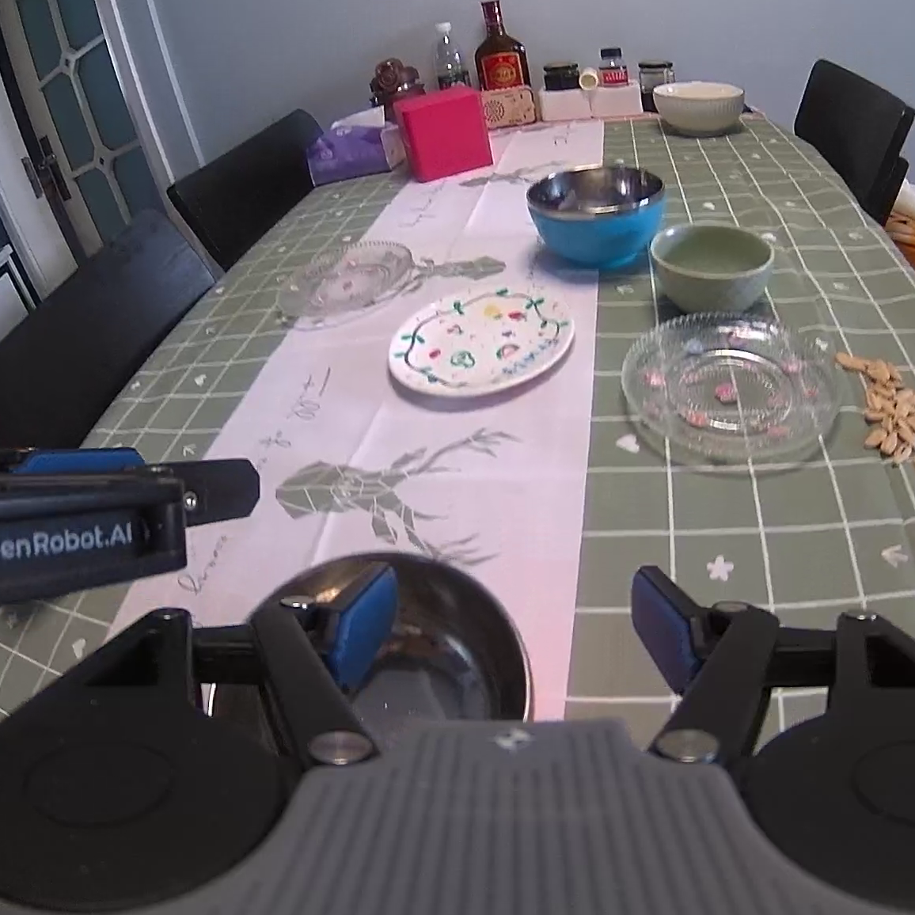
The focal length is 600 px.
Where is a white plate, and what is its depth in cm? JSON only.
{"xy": [483, 339], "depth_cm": 46.2}
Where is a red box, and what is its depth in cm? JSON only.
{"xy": [443, 126], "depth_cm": 76.7}
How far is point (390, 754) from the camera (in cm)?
5.5
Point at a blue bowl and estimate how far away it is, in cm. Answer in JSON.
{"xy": [593, 214], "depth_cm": 46.6}
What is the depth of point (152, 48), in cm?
97.1
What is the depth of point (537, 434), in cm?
38.1
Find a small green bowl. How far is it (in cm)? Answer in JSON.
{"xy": [703, 286], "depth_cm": 40.8}
